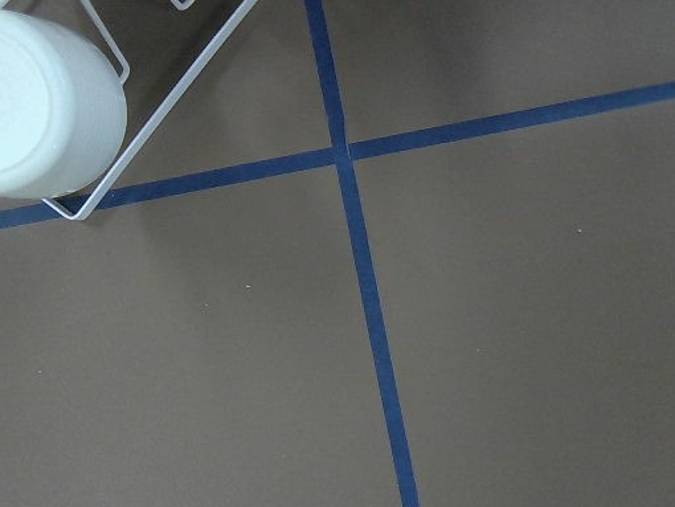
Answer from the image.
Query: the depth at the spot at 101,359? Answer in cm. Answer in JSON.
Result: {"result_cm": 34}
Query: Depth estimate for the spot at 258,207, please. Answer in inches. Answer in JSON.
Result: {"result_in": 14}
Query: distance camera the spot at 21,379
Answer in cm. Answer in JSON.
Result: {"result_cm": 34}
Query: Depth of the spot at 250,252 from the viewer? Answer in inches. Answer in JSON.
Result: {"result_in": 14}
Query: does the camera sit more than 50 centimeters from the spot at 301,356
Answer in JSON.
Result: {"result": false}
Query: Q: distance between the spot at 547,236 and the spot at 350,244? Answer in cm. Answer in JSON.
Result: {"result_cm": 11}
